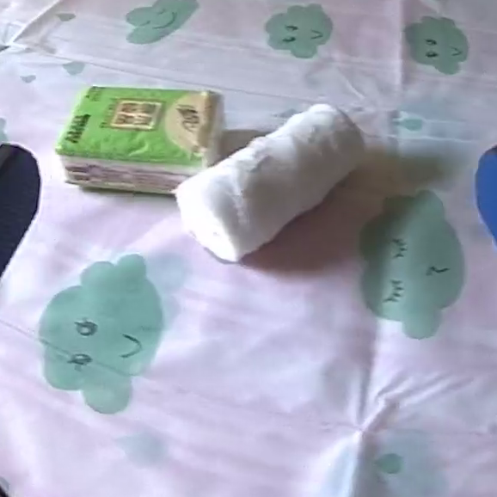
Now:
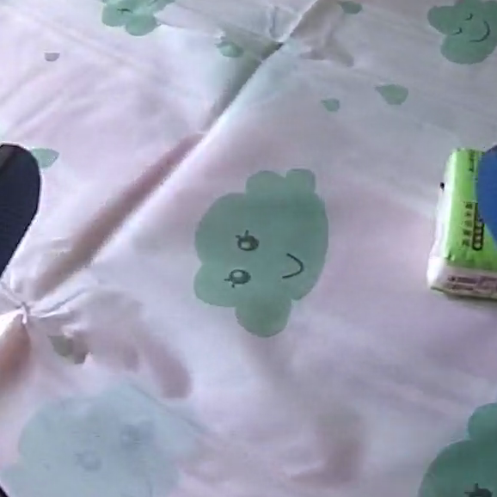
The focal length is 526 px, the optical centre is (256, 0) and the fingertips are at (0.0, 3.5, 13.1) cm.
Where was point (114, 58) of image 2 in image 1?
out of view
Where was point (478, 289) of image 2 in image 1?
[92, 178]
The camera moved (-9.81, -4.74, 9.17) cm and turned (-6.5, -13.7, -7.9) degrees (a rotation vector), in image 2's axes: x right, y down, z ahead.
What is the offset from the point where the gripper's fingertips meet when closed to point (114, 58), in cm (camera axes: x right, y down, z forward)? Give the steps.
Match in image 1: out of view, so can't triangulate
Estimated depth: about 25.1 cm
Right of the camera: about -7.0 cm
Down from the camera: about 2.9 cm
Offset = (right, down, depth) - fingertips = (-7.0, 2.9, 25.1) - (0.0, 3.5, 13.1) = (-7.0, -0.6, 12.0) cm
Between the fingers? no
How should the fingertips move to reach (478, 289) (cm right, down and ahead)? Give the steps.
Match in image 1: (92, 178)
Lens distortion: too large to triangulate
Estimated depth: about 14.0 cm
Right of the camera: about 7.1 cm
Down from the camera: about 9.3 cm
Offset = (right, down, depth) - fingertips = (7.1, 9.3, 14.0) - (0.0, 3.5, 13.1) = (7.1, 5.8, 0.9) cm
Between the fingers? no
